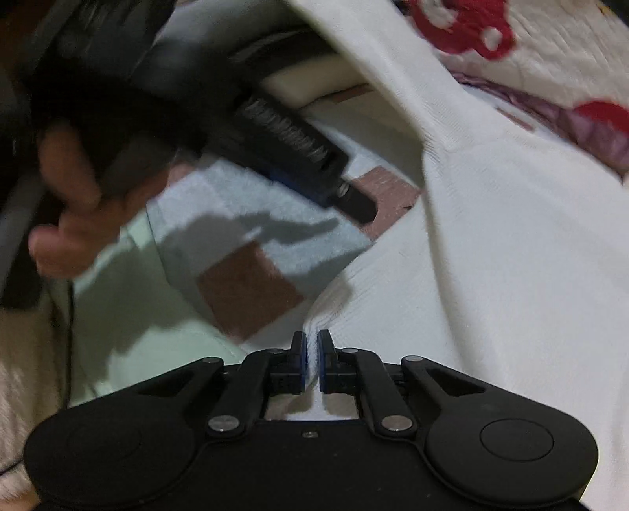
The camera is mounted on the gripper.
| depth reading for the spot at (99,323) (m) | 0.208 |
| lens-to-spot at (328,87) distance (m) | 0.314 |
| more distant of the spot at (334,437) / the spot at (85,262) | spot at (85,262) |
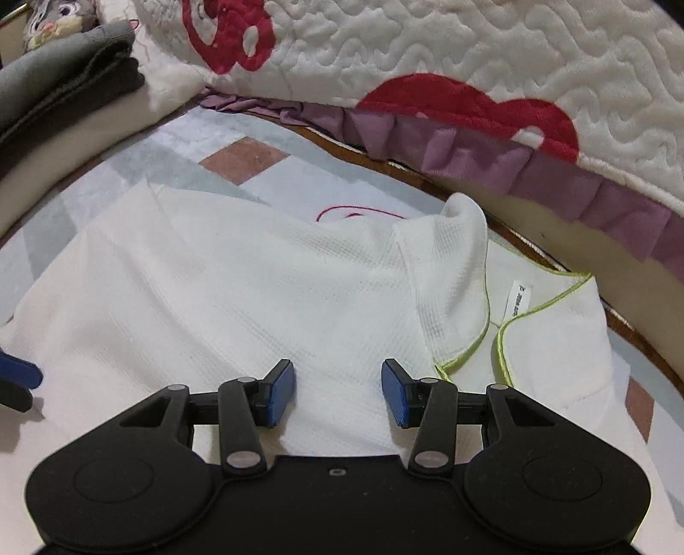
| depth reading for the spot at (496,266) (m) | 0.221 |
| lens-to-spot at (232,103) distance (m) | 0.346 |
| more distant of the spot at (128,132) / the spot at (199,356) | spot at (128,132) |
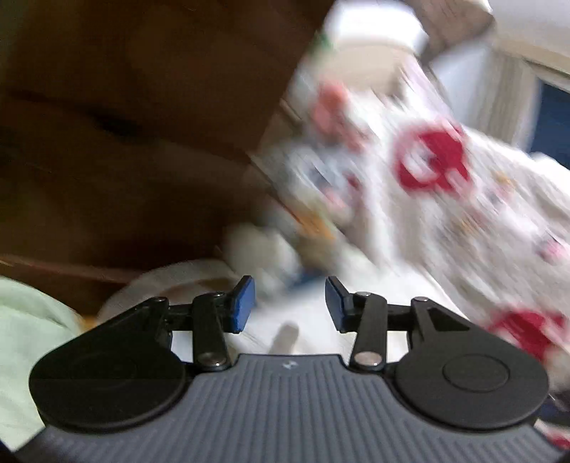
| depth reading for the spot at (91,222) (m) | 0.215 |
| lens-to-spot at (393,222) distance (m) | 0.611 |
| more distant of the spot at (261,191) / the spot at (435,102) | spot at (435,102) |
